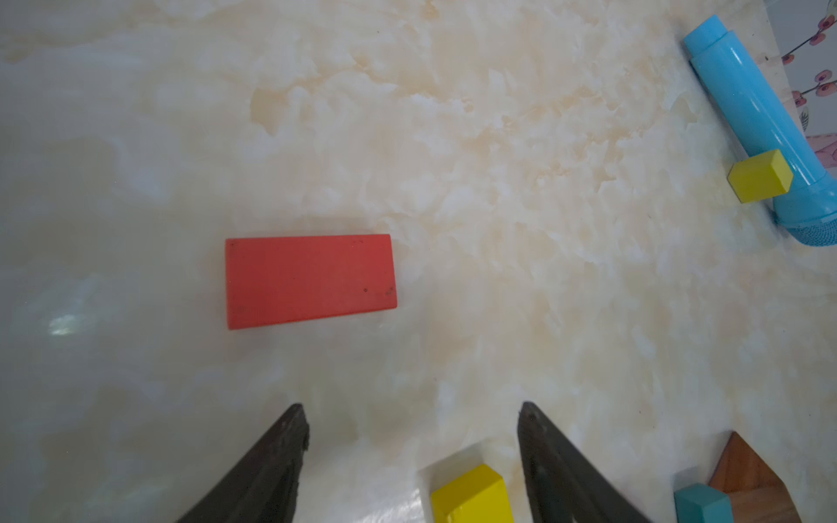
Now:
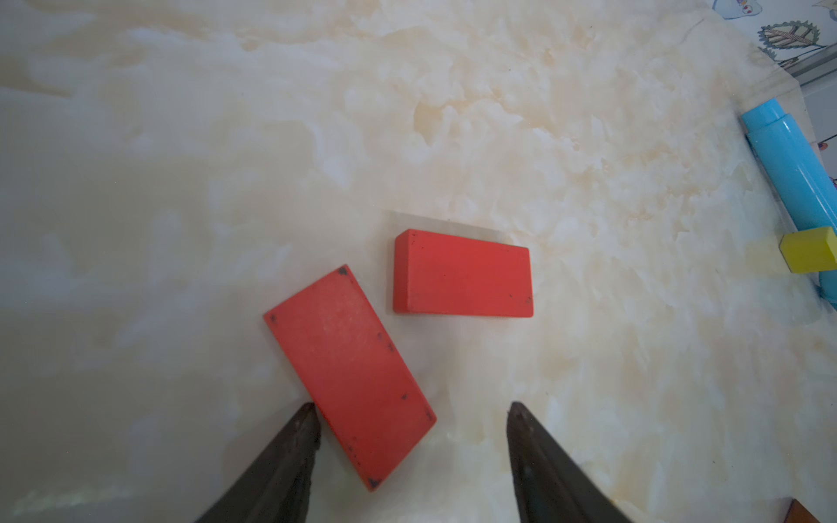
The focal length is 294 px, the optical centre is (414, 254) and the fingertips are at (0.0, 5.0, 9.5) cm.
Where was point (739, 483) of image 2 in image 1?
[670, 428]
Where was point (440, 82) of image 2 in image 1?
[284, 60]
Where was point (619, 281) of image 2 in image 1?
[525, 247]
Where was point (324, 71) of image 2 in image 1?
[123, 71]
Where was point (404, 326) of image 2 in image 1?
[252, 337]
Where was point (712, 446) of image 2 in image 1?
[639, 397]
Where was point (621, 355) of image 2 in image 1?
[528, 324]
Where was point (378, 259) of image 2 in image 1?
[212, 273]
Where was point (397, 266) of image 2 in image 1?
[227, 278]
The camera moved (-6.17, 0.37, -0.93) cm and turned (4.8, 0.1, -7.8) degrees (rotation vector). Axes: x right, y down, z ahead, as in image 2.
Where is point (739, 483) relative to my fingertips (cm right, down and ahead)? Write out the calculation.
Same point in image 1: (670, 428)
Lens distortion: small
With the camera's turn undone = (670, 428) rotated by (-4.8, -0.1, 7.8) degrees = (655, 499)
Shift in x = 655 - 739 = -84 px
Pixels from centre = 655 - 414 = 241 px
Depth = (focal length * move right - pixels from centre * move ahead) / shift = (294 * (-6.17) - 241 * (-0.93)) / (-84) = (-1813.98 - (-224.13)) / (-84) = -1589.85 / (-84) = 18.9 cm
Right of the camera ≈ 21.0 cm
Down from the camera ≈ 13.9 cm
From the fingertips = (right, down, depth) - fingertips = (21.0, 13.9, 18.9) - (0.0, 5.0, 9.5) = (21.0, 8.9, 9.4) cm
If I closed now, would that point be between the fingertips? no
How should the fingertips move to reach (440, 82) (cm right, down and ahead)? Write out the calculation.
Same point in image 1: (284, 60)
Lens distortion: small
With the camera's turn undone = (284, 60) rotated by (-4.8, -0.1, 7.8) degrees = (315, 79)
Shift in x = 315 - 440 = -125 px
Pixels from centre = 315 - 414 = -99 px
Depth = (focal length * move right - pixels from centre * move ahead) / shift = (294 * (-6.17) - (-99) * (-0.93)) / (-125) = (-1813.98 - 92.07) / (-125) = -1906.05 / (-125) = 15.2 cm
Right of the camera ≈ 1.4 cm
Down from the camera ≈ -8.4 cm
From the fingertips = (right, down, depth) - fingertips = (1.4, -8.4, 15.2) - (0.0, 5.0, 9.5) = (1.4, -13.4, 5.7) cm
If I closed now, would that point be between the fingertips? no
